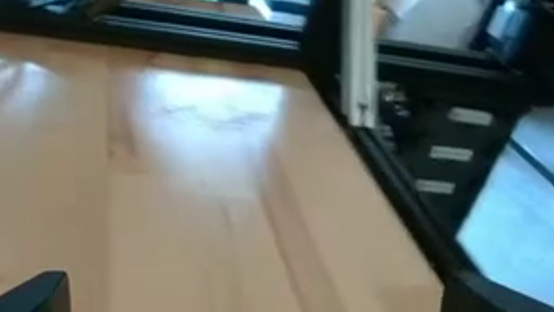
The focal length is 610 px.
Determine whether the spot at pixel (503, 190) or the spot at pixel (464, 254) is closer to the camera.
That would be the spot at pixel (464, 254).
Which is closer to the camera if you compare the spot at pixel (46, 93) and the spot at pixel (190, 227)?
The spot at pixel (190, 227) is in front.
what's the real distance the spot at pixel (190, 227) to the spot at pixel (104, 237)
Around 50 millimetres.
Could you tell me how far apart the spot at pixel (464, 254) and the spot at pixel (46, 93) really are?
approx 300 millimetres
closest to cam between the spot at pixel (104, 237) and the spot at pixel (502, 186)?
The closer one is the spot at pixel (104, 237).
